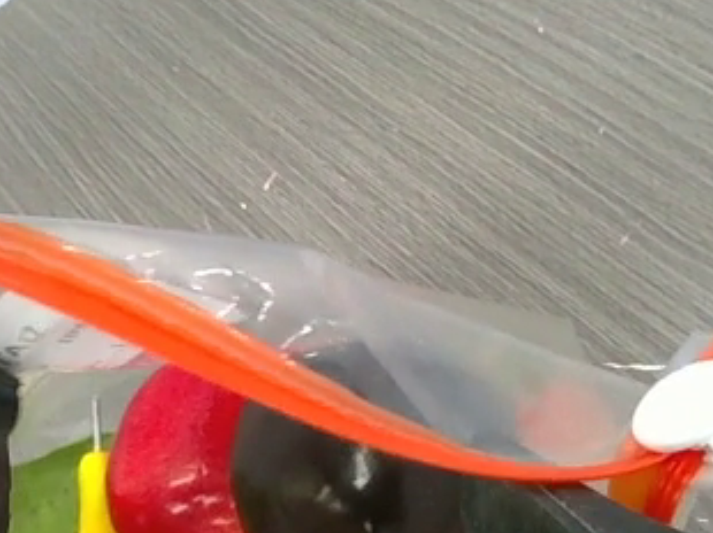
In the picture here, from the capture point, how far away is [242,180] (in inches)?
17.26

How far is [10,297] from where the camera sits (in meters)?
0.141

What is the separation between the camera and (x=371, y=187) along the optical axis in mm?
420

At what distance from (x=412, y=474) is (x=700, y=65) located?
296mm

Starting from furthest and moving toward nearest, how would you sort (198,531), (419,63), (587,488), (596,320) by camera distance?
(419,63) → (596,320) → (198,531) → (587,488)

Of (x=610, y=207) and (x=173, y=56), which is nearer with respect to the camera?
(x=610, y=207)

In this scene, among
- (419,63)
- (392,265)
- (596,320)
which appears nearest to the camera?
(596,320)

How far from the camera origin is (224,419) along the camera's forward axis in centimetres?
23.3

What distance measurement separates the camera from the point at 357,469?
0.184 metres

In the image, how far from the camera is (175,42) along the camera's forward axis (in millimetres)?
496

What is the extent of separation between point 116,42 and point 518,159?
0.788ft

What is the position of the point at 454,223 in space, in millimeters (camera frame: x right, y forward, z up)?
(41, 401, 18)

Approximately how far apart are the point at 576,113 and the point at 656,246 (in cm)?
7.5

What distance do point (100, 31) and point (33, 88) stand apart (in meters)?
0.051

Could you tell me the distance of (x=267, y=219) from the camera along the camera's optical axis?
424 millimetres

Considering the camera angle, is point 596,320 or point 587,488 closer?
point 587,488

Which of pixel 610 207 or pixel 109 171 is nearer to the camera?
pixel 610 207

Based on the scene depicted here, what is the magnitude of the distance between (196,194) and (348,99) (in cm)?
8.7

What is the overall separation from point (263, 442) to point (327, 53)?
1.010 feet

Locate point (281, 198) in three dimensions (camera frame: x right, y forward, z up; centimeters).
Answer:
(-3.6, 42.8, 3.1)

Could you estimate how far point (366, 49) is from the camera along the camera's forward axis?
0.463 meters

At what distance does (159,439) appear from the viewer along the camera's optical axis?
0.775ft

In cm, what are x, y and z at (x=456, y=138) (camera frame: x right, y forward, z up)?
(4.4, 42.3, 5.7)
